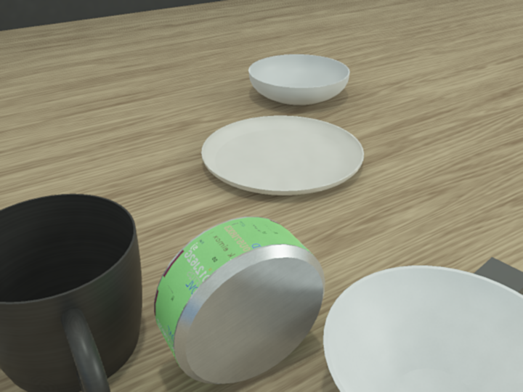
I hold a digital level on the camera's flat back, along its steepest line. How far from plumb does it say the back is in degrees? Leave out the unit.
32
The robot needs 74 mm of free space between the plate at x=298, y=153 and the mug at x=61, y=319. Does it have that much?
yep
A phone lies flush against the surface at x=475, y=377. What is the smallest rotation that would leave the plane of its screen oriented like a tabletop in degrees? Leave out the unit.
40
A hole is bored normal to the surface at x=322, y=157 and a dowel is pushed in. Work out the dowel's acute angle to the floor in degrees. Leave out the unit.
90
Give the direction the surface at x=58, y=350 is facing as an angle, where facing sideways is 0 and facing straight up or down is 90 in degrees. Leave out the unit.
5
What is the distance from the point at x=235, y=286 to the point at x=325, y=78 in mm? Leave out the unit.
452
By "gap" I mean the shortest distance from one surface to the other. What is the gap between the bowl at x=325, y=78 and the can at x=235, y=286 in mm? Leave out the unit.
296
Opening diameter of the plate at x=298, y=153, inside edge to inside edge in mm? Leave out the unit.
145
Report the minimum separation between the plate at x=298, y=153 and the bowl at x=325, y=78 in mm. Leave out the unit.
31
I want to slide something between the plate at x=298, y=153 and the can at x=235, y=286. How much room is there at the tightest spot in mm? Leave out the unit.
123
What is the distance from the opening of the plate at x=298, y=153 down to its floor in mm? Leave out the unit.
10
